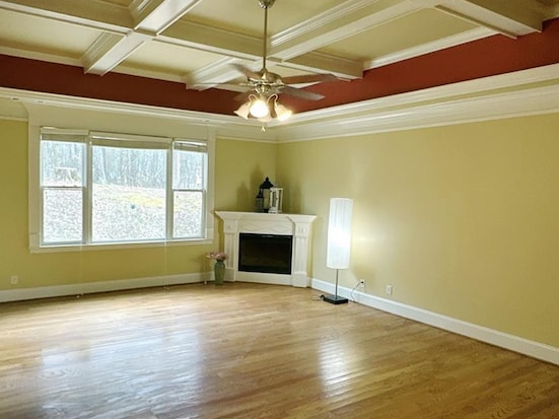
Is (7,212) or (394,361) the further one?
(7,212)

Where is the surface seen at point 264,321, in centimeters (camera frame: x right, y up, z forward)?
(-17, -122, 501)

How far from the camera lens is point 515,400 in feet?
10.8

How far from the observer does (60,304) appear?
5.44 meters

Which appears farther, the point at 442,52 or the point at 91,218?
the point at 91,218

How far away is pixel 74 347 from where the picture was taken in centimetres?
409

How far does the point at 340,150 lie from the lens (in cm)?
626

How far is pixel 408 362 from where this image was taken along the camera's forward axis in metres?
3.94

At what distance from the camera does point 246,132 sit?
7.07m

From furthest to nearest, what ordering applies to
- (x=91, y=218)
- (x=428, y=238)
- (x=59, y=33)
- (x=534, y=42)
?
(x=91, y=218)
(x=428, y=238)
(x=59, y=33)
(x=534, y=42)

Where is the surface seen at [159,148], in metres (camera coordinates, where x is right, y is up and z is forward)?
(-1.69, 0.86, 6.43)

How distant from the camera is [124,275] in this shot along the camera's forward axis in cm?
631

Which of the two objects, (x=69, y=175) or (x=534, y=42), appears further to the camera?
(x=69, y=175)

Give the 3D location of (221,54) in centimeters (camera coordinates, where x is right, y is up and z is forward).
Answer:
(-53, 143, 421)

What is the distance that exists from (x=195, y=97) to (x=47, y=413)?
421 cm

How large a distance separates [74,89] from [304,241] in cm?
362

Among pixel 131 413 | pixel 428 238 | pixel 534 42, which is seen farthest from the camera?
pixel 428 238

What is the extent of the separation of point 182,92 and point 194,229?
2050 mm

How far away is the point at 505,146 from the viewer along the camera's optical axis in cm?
433

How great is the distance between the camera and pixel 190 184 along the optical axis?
6779mm

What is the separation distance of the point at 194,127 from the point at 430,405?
4.86 metres

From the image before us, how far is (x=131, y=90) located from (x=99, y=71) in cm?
51

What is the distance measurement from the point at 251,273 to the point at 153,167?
2123 mm
